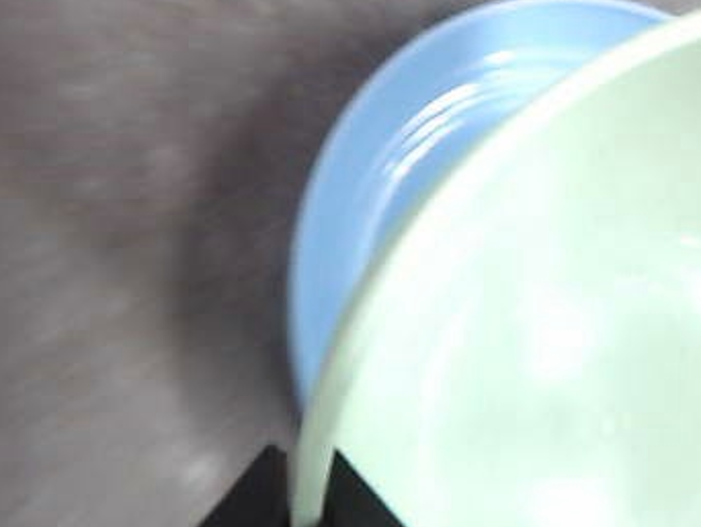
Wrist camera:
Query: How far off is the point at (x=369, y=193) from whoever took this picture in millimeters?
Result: 274 mm
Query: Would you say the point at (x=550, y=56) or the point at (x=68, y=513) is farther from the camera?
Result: The point at (x=550, y=56)
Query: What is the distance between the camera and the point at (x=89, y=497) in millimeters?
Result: 241 mm
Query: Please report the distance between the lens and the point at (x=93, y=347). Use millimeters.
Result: 250 mm
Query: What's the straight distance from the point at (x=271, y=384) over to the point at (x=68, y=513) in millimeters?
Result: 64 mm
